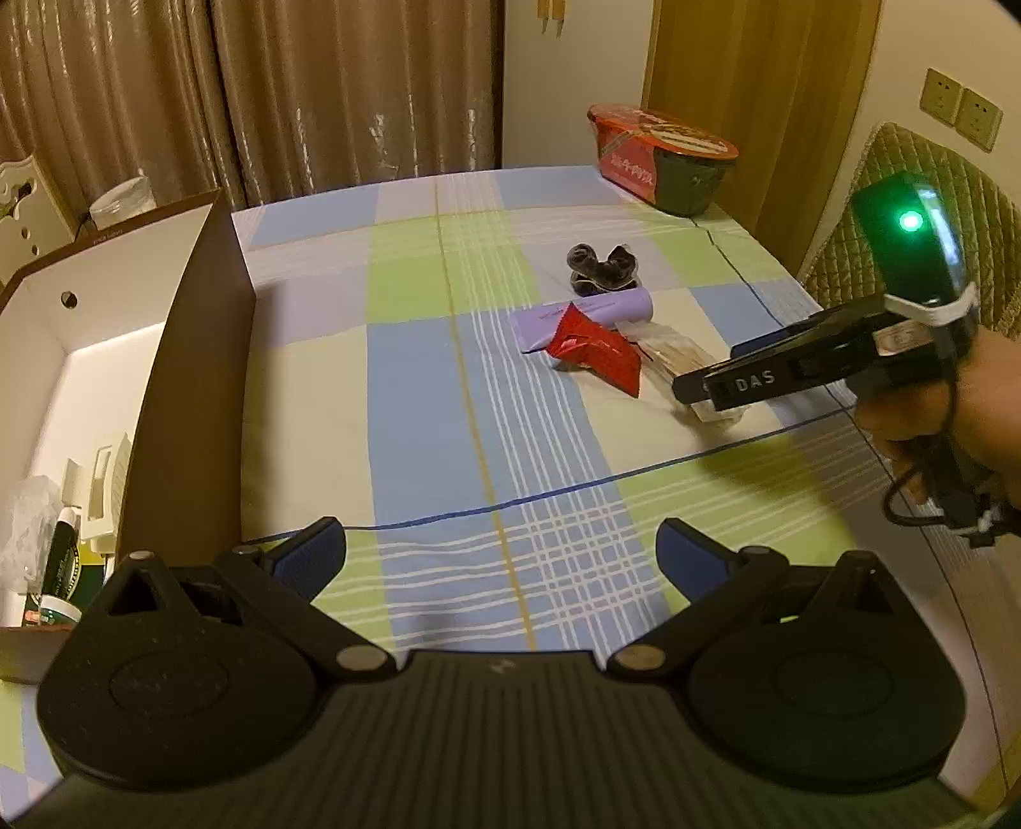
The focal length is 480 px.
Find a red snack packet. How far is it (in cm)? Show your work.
Pixel: (579, 340)
Edges: (557, 327), (640, 369)
Size in the image = sqrt((640 - 557)^2 + (369 - 327)^2) = 93 px
Physical size ≈ 6.5 cm
Depth = focal length * physical size / size in the image = 480 * 6.5 / 93 = 33.5 cm
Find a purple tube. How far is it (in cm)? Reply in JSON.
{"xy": [533, 323], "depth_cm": 36.8}
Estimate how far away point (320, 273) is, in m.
0.416
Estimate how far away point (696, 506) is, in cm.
27.1
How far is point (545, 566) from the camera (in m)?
0.247
